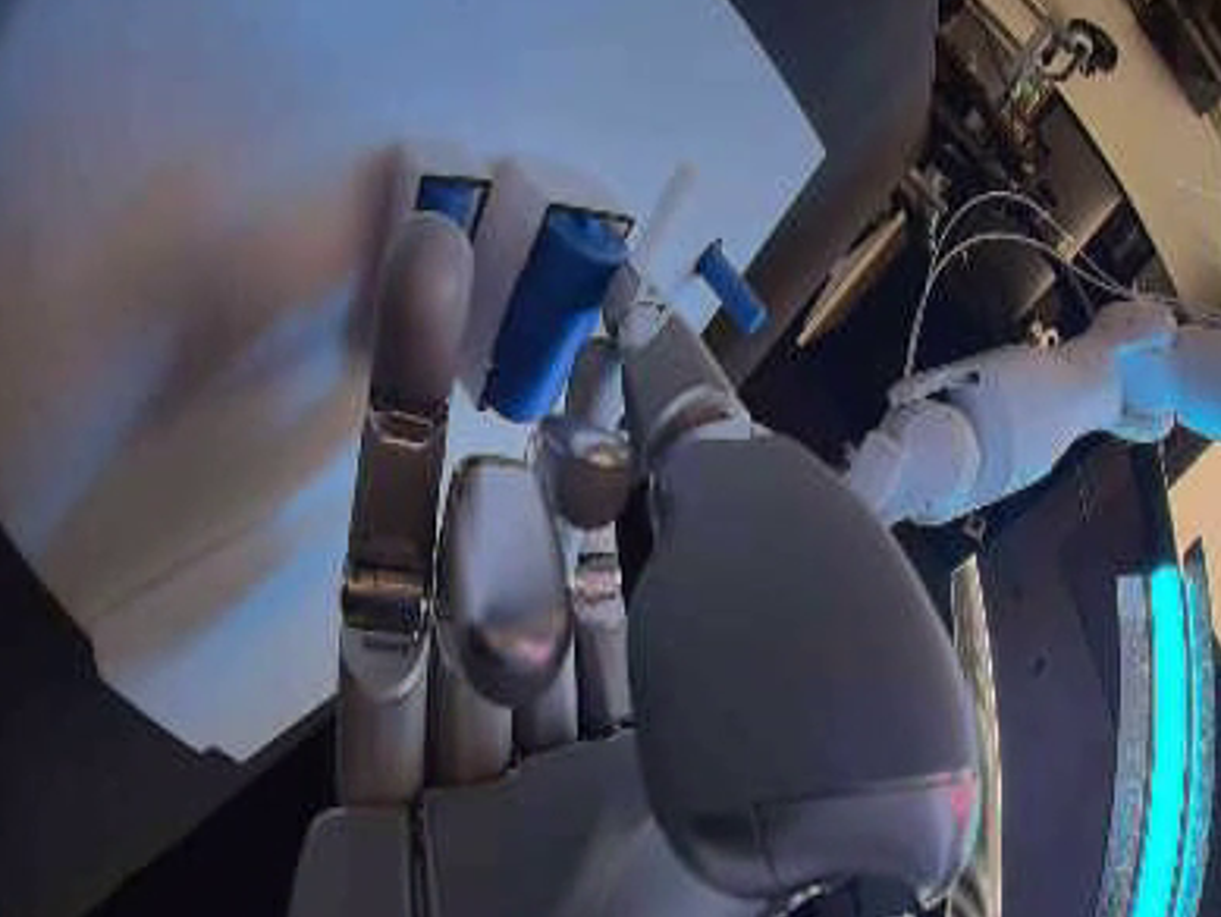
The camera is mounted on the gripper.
Input: What width must the gripper clear to close on the blue cylinder near (563,284) (metres)?
Output: 0.025 m
